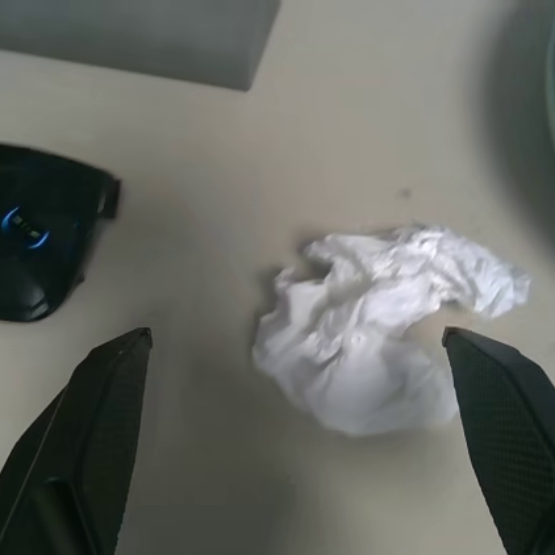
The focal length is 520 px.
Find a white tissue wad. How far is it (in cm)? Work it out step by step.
Position in the image: (374, 336)
Endpoints: (319, 421), (437, 227)
Size in the image = √((437 - 319)² + (421 - 227)²) = 227 px
True size ≈ 6.6 cm
Depth = focal length · true size / size in the image = 520 · 6.6 / 227 = 15.1 cm
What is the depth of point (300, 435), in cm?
15.1
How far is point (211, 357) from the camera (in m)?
0.161
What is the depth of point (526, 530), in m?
0.087
